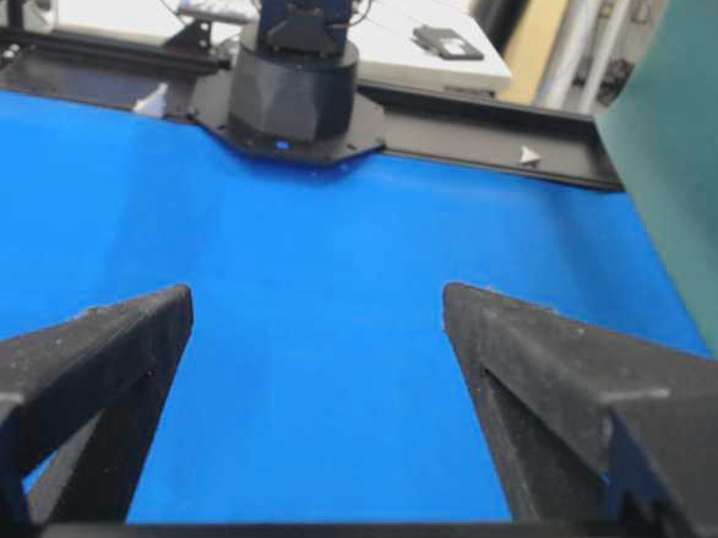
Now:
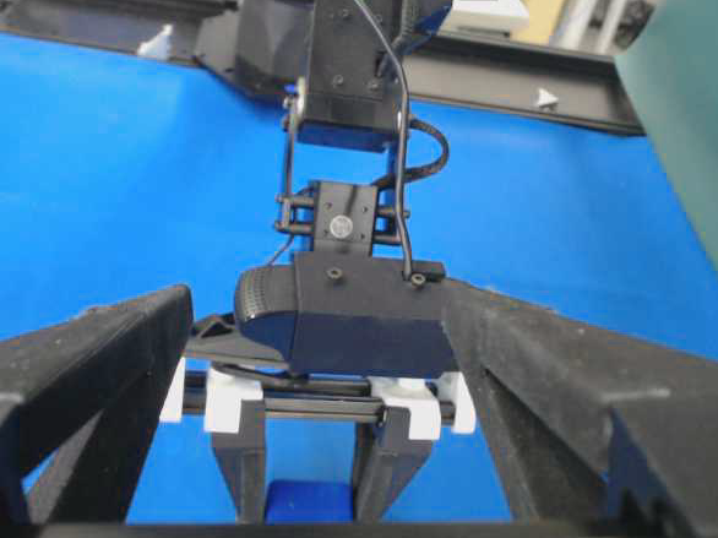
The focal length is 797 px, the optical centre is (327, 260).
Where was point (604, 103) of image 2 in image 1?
[585, 161]
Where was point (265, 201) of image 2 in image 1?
[256, 254]
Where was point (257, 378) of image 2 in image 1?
moved
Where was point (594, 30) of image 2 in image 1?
[577, 88]
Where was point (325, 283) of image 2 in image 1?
moved
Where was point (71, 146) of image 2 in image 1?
[67, 200]
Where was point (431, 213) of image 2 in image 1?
[418, 267]
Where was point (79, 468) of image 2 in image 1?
on the gripper
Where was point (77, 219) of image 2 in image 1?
[72, 271]
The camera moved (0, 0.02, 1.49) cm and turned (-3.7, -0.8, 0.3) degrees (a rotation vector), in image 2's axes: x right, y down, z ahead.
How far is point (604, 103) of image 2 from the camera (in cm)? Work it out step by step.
Match in image 1: (585, 161)
Lens distortion: small
Corrected for the turn = (585, 161) rotated by (3.7, 0.8, -0.3) degrees = (599, 106)
Shift in x = 599 - 604 = -5 px, too small to triangulate
Estimated depth ≈ 83.1 cm
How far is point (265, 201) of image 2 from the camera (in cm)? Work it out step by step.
Match in image 1: (256, 254)
Lens distortion: small
Corrected for the turn = (256, 254) rotated by (3.7, 0.8, -0.3) degrees = (267, 203)
Shift in x = 267 - 265 = 2 px, too small to triangulate
Estimated depth ≈ 62.5 cm
